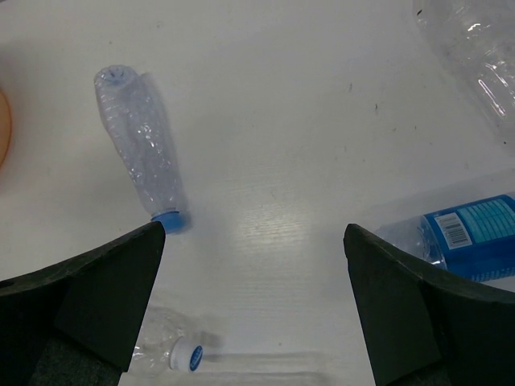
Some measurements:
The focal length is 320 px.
Can you see the blue-capped bottle?
=> Yes.
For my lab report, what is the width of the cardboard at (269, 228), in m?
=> No cardboard in view.
Find the blue-labelled bottle and give the pixel.
=> (471, 236)
